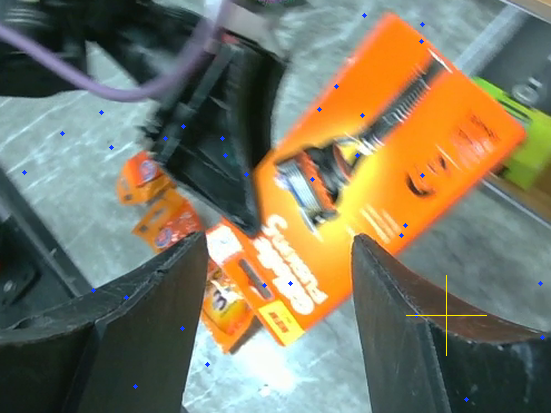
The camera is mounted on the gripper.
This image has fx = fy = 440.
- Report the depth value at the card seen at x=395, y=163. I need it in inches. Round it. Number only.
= 10
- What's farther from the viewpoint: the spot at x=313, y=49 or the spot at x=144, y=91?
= spot at x=313, y=49
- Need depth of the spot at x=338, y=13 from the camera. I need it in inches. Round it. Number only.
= 22
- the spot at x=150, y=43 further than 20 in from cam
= no
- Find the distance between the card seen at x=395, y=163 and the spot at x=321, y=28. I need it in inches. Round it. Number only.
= 15
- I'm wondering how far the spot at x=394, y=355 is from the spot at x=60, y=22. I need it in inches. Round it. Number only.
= 12
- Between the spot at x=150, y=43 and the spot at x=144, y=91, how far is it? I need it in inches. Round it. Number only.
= 2
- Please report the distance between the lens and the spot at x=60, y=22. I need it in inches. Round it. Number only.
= 11
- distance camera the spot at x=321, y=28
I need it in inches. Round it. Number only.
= 22
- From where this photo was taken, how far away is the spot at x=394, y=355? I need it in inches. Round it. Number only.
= 3
